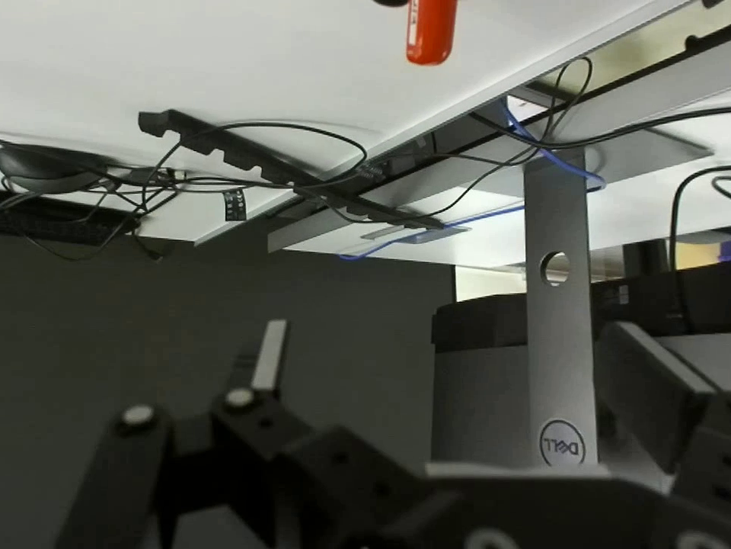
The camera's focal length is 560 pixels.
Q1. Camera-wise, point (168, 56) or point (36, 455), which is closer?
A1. point (168, 56)

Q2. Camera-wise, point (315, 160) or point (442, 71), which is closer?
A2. point (442, 71)

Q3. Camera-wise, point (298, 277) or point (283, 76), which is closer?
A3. point (283, 76)

